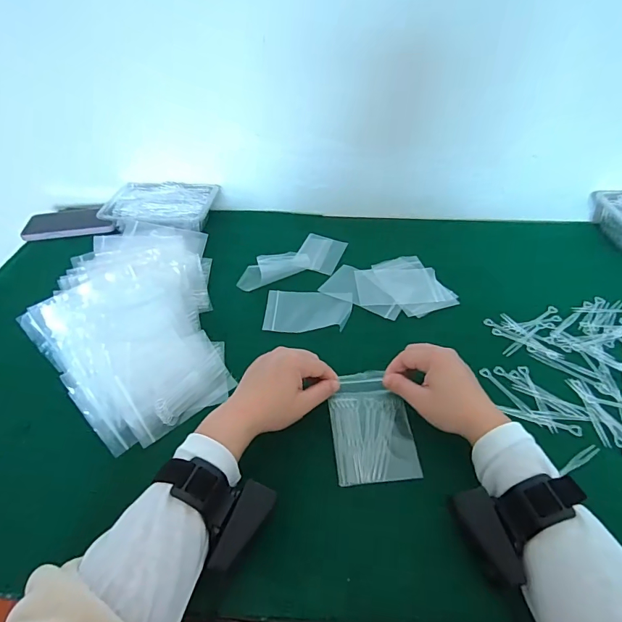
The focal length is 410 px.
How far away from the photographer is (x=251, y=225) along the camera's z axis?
0.71 meters

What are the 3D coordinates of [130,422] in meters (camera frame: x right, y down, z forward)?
(-0.185, 0.114, 0.418)

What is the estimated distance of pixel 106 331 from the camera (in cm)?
44.7

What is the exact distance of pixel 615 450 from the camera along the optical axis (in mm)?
408

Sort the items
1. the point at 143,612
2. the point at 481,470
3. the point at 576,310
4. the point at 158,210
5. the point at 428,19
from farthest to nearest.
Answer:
the point at 428,19 > the point at 158,210 > the point at 576,310 > the point at 481,470 > the point at 143,612

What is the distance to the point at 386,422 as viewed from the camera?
427 mm

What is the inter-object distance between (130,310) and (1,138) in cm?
69.9

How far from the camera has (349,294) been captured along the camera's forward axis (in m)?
0.58

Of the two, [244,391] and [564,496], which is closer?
[564,496]

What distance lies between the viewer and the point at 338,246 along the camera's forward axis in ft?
2.17

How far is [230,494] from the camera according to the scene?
355mm

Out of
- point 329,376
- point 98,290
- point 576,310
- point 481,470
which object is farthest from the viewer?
point 576,310

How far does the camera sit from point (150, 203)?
2.216 ft

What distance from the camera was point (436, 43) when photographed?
0.84 m

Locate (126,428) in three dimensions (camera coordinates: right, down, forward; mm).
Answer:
(-189, 121, 419)

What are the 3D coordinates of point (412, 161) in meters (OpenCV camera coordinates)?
(0.229, -0.336, 0.915)

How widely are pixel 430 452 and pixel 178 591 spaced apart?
245 mm

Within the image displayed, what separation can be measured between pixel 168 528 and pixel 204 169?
919mm

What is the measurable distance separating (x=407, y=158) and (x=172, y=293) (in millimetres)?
652

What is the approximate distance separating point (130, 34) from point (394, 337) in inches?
35.87

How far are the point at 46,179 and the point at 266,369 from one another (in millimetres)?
894
